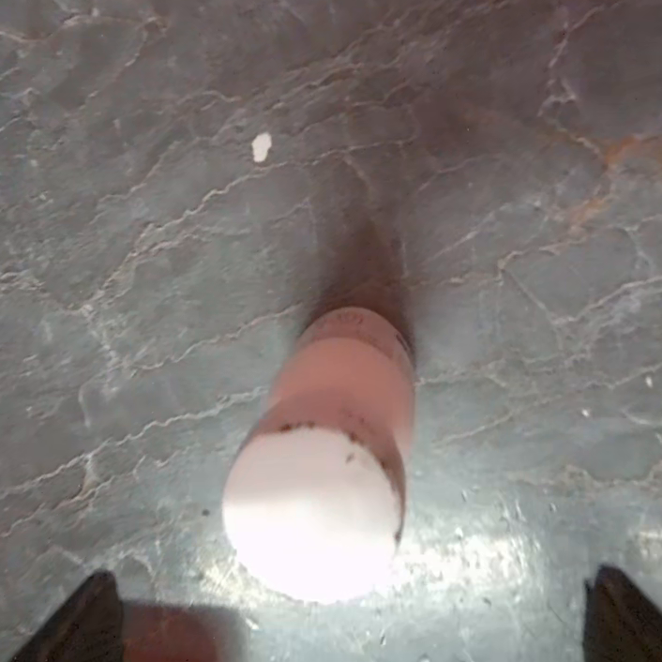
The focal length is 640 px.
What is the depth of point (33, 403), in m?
0.19
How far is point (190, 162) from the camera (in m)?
0.18
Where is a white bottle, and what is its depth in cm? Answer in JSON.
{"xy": [315, 486], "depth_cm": 10.9}
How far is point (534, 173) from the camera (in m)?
0.17
